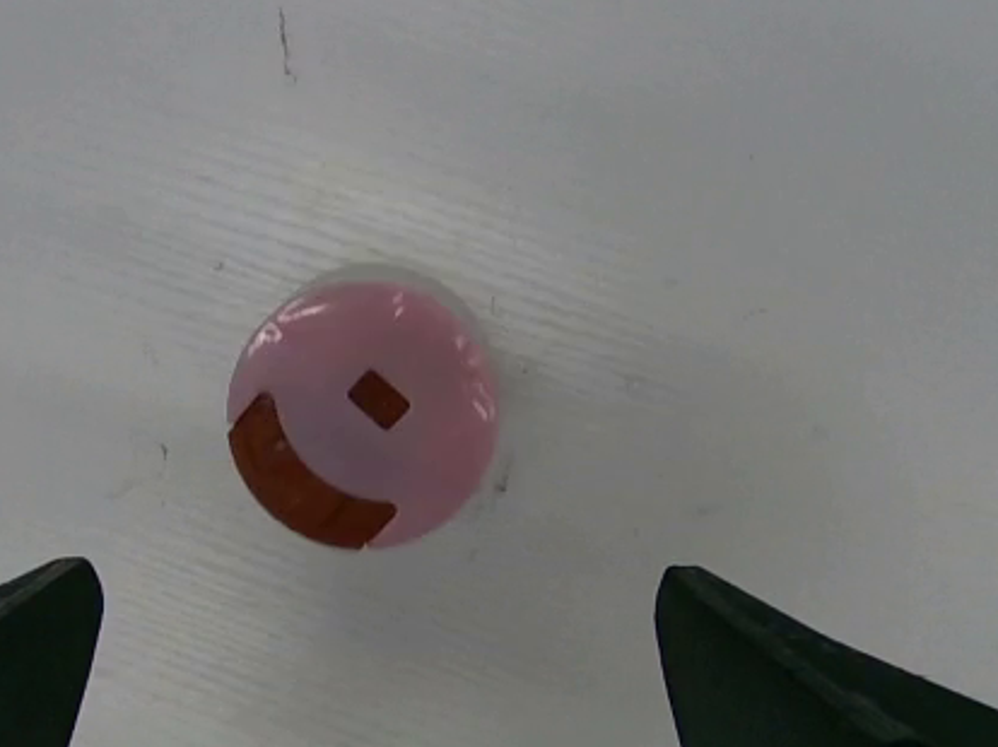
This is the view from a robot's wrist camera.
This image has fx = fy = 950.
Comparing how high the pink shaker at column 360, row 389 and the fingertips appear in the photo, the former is higher.
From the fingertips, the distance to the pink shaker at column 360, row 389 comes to 34 millimetres.
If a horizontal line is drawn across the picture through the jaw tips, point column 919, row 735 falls below it.
